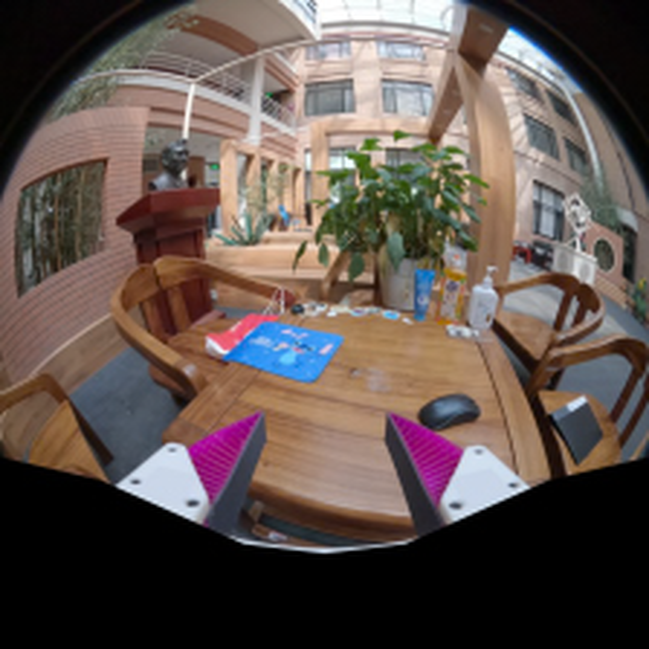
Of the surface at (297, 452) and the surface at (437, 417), the surface at (437, 417) is higher.
